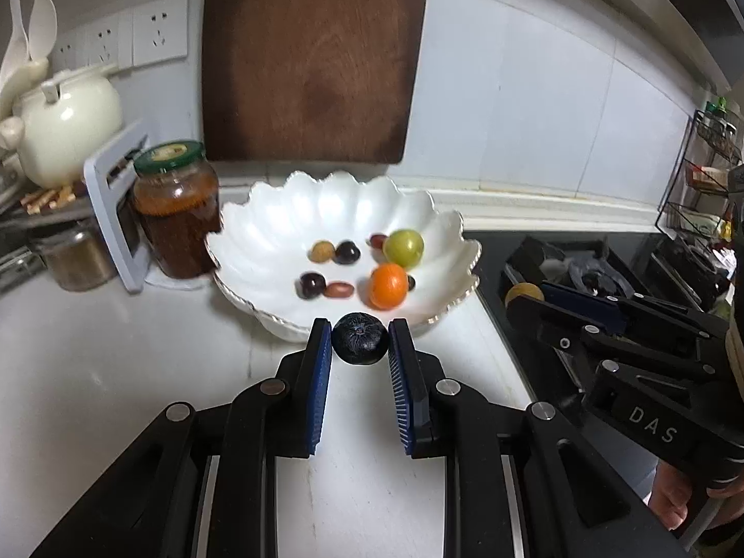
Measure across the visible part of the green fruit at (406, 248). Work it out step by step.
Real span ≈ 4.4 cm
Edge pixels: (387, 238), (422, 256)
Span in the image = sqrt((422 - 387)^2 + (256 - 238)^2) = 39 px
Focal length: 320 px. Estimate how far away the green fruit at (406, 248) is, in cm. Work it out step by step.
Distance = focal length * real span / span in the image = 320 * 4.4 / 39 = 36.1 cm
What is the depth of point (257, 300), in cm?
29.4
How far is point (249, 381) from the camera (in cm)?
24.7
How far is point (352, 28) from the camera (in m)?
0.310
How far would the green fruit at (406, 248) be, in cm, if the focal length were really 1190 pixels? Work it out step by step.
Distance = focal length * real span / span in the image = 1190 * 4.4 / 39 = 134.3 cm
